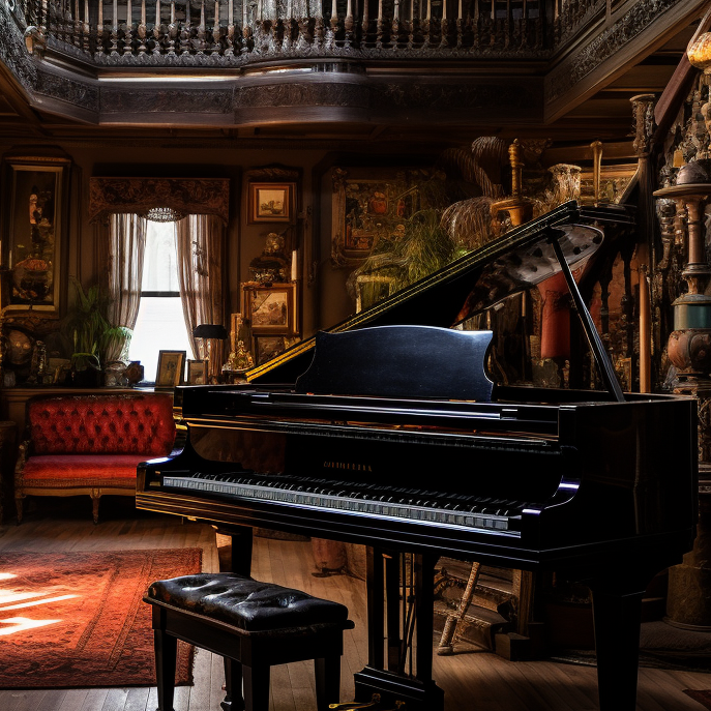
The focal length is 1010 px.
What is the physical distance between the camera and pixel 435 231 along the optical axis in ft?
26.2

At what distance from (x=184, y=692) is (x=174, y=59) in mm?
5808

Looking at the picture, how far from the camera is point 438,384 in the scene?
3.44m

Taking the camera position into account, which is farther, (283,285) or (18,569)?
(283,285)

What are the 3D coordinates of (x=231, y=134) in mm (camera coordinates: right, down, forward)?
(-1112, -1983, 8977)

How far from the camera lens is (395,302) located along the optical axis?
3896 millimetres

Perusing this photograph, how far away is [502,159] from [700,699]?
5921mm

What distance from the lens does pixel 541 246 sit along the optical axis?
140 inches

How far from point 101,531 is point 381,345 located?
5.01m

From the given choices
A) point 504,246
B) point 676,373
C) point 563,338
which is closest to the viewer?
point 504,246

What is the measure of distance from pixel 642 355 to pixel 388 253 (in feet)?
10.9

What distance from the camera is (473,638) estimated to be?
4737 mm

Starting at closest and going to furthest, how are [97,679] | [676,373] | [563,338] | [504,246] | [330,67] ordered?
[504,246]
[97,679]
[676,373]
[563,338]
[330,67]

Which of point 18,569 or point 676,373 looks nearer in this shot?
point 676,373

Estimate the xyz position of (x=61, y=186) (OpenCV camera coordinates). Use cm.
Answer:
(-269, -155, 911)

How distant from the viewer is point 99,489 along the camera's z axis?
8.08 m

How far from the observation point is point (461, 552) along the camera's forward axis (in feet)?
9.53

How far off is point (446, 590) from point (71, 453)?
15.1ft

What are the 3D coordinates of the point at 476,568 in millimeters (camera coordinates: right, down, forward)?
(530, 937, 4472)

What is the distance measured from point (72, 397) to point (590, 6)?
5.27 meters

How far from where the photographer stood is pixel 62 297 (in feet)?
30.1

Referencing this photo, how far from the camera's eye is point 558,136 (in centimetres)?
907
